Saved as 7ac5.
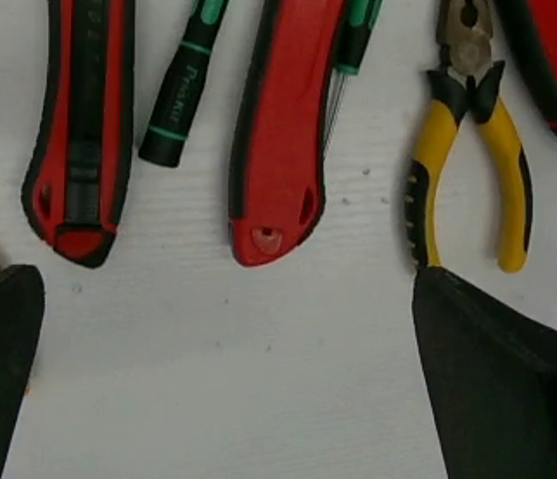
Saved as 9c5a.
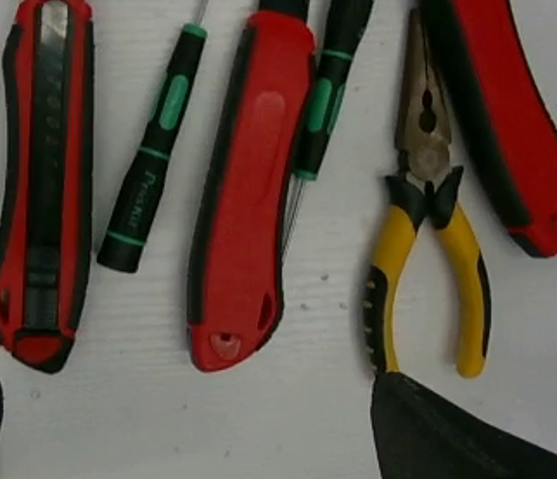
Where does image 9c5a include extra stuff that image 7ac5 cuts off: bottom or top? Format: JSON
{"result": "top"}
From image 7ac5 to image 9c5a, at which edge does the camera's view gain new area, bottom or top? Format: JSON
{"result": "top"}
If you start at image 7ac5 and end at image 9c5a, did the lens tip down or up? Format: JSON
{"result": "up"}
